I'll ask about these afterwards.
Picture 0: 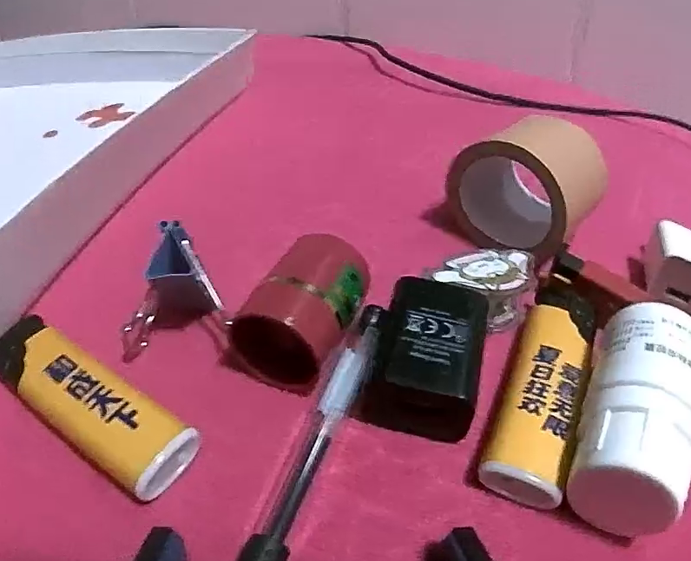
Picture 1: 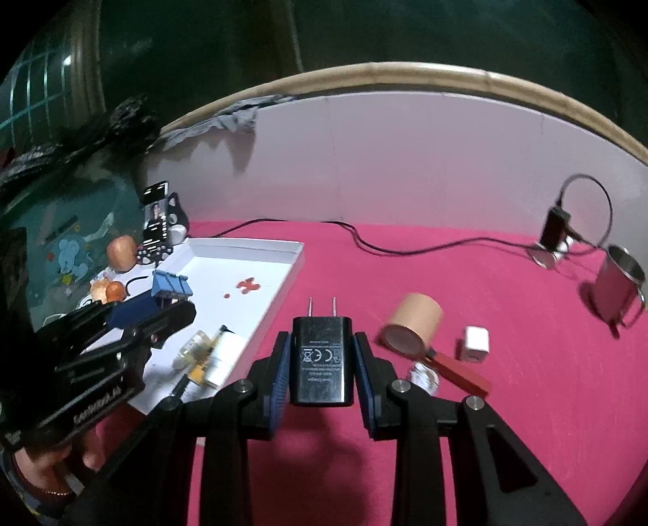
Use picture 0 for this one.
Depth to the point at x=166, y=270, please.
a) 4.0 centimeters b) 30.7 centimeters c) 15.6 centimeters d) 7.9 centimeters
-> c
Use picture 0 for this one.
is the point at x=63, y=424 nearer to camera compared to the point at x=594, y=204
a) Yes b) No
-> a
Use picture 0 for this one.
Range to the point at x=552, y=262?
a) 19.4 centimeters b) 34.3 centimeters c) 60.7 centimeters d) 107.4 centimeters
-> a
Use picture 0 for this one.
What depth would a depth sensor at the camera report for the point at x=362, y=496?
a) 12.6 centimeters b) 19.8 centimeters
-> a
